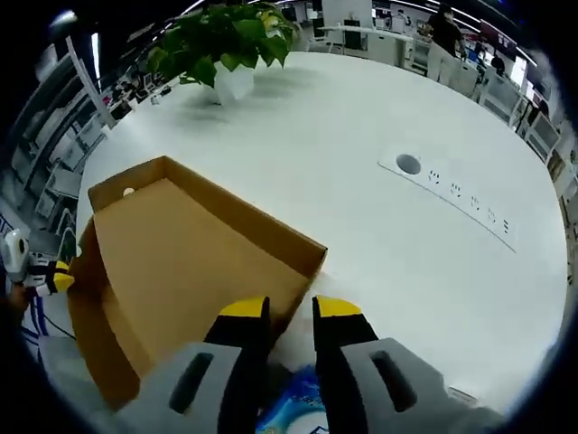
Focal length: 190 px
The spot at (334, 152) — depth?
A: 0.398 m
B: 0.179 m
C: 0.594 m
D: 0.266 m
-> D
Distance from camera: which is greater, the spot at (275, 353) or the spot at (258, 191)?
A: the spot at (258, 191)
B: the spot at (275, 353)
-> A
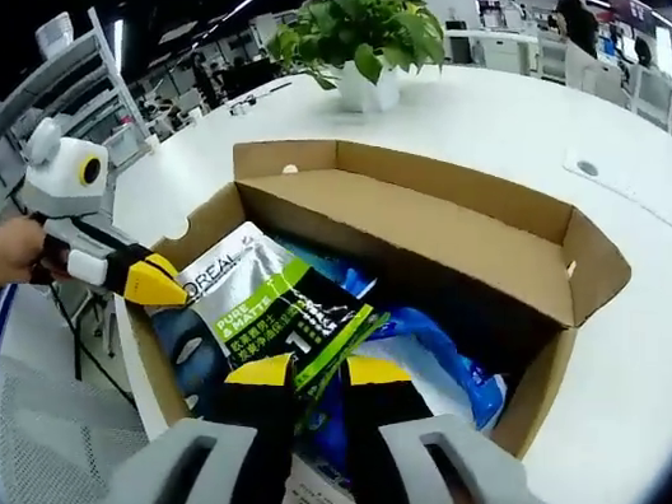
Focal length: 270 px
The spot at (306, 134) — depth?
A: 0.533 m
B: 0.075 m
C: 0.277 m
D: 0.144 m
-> A
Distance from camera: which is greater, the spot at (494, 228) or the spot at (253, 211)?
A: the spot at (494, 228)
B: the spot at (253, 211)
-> B
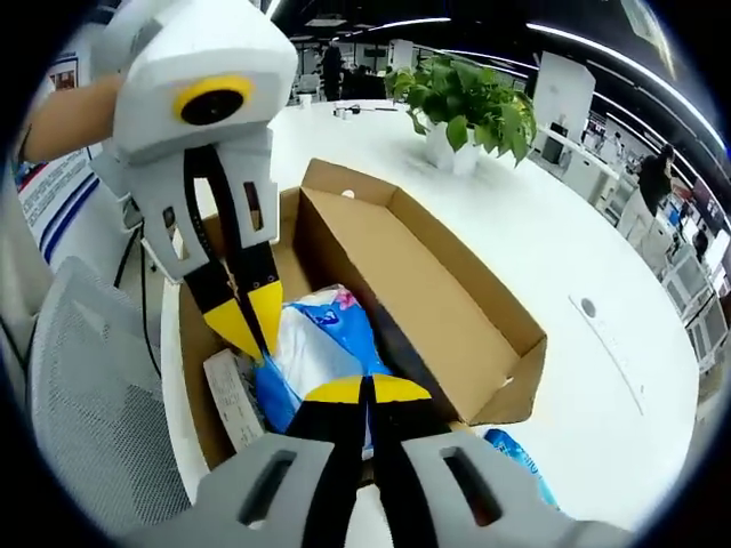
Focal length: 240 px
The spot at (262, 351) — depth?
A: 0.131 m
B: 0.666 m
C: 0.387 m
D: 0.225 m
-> A
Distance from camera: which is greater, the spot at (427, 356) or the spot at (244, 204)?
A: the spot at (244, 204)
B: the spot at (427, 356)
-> B
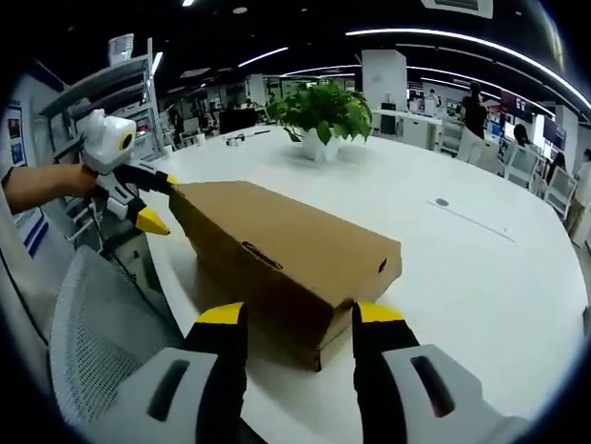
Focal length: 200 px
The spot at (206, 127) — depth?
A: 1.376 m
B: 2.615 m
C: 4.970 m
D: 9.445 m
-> C
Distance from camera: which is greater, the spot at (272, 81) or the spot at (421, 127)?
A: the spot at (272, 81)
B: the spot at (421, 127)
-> A
